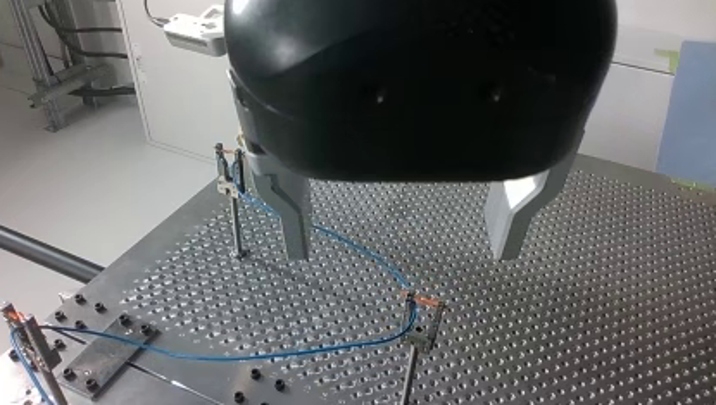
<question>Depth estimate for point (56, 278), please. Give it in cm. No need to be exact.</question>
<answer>It's about 159 centimeters away.</answer>
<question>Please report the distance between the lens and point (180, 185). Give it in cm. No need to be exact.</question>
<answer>Point (180, 185) sits about 198 centimeters away.</answer>
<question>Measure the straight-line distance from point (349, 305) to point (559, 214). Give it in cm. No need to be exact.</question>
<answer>They're about 39 centimeters apart.</answer>
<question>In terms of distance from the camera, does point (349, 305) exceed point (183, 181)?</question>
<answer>no</answer>
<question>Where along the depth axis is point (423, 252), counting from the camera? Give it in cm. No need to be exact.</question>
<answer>Depth: 74 centimeters.</answer>
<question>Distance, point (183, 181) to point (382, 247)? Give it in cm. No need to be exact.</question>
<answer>Around 144 centimeters, point to point.</answer>
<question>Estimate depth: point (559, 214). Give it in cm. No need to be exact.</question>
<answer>The camera is 83 centimeters from point (559, 214).</answer>
